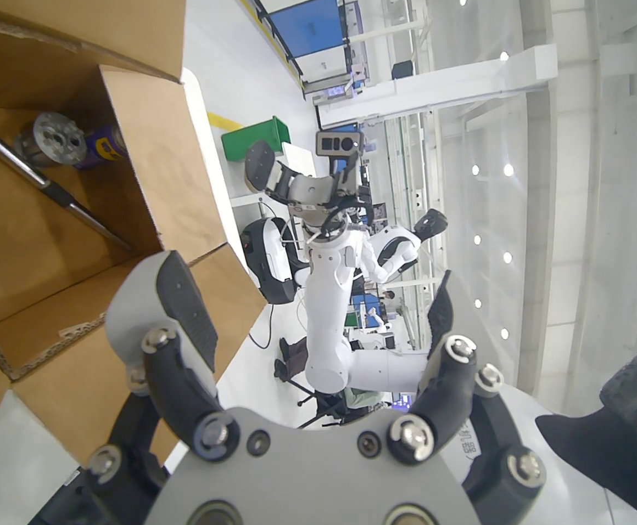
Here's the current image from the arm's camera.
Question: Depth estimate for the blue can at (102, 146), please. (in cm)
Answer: The z-distance from the camera to the blue can at (102, 146) is 30.0 cm.

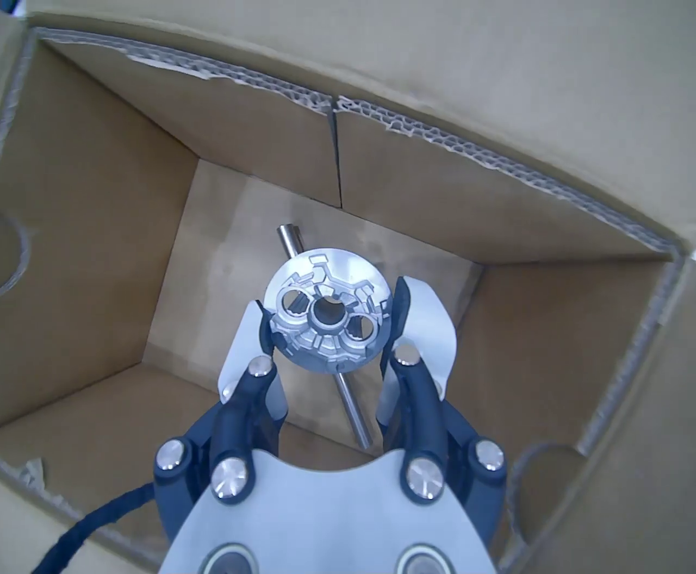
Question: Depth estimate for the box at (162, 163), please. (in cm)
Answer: The z-distance from the camera to the box at (162, 163) is 21.0 cm.

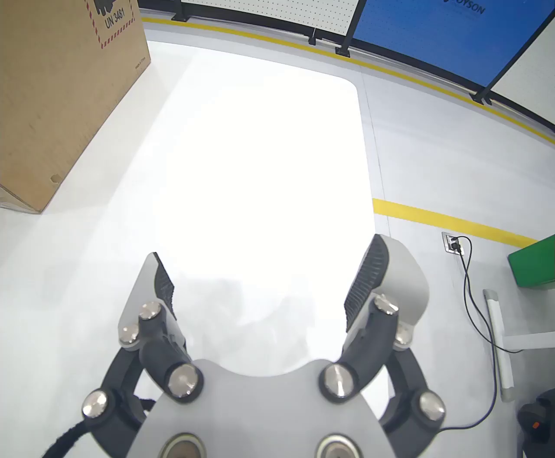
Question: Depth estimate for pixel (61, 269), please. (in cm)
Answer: The z-distance from the camera to pixel (61, 269) is 19.6 cm.

